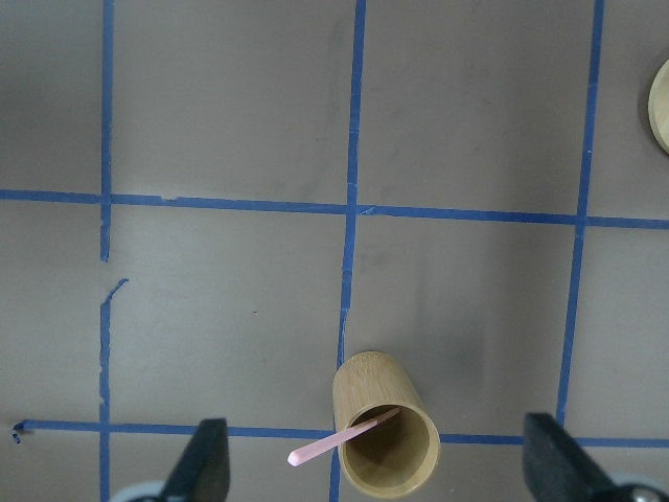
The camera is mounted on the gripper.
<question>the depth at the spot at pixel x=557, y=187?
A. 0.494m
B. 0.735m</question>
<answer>A.</answer>
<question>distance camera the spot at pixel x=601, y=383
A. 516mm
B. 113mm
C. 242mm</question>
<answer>A.</answer>
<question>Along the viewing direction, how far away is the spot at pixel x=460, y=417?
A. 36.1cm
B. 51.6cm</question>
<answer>B.</answer>
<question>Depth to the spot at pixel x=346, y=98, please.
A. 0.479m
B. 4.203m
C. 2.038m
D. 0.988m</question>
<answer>A.</answer>
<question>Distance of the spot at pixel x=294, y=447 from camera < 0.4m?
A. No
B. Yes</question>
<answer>A.</answer>
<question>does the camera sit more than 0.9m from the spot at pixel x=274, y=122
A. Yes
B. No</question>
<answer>B.</answer>
